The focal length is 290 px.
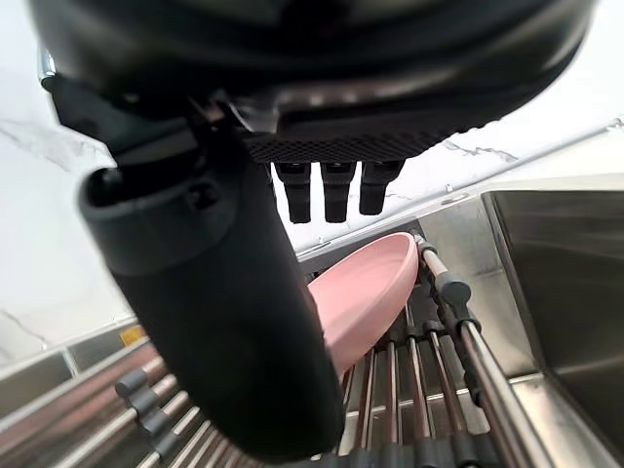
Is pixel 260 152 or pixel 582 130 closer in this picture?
pixel 260 152

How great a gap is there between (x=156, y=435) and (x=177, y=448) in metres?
0.018

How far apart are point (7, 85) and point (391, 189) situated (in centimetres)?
82.2

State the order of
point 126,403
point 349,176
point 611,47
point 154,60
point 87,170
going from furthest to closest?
point 87,170
point 611,47
point 126,403
point 349,176
point 154,60

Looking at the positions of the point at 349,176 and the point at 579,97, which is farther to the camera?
the point at 579,97

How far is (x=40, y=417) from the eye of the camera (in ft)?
0.613

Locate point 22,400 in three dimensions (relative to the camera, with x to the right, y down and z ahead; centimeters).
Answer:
(-48.0, 26.4, 46.6)

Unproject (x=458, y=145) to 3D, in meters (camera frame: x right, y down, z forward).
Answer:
(0.206, -0.135, 0.424)

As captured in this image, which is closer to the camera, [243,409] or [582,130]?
[243,409]

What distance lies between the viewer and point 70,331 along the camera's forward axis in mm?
700

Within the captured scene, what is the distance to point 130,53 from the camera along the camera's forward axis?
0.134 feet

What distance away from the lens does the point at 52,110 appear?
589mm

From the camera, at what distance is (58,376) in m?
0.524

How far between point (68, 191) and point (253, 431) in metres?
0.777

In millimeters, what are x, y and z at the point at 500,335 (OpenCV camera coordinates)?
(186, 98, 295)

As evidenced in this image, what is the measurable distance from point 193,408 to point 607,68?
610mm

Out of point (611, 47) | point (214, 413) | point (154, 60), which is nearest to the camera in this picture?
point (154, 60)

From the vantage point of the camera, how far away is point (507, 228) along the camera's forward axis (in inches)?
9.59

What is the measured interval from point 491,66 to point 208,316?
0.212 feet

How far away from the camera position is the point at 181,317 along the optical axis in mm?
55

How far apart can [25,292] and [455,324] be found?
39.09 inches

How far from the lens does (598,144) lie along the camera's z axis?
1.207 ft

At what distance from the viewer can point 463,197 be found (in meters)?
0.296
